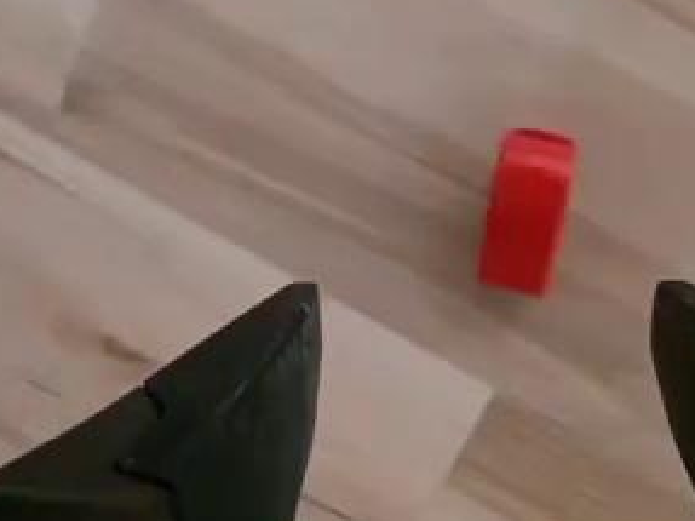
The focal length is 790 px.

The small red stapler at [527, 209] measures 0.018 m across.
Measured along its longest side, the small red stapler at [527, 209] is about 0.039 m.
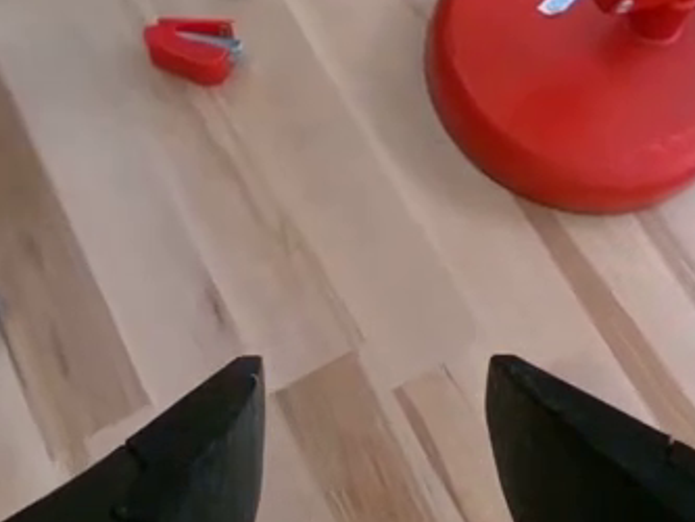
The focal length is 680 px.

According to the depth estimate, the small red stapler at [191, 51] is 0.304 m from the camera.
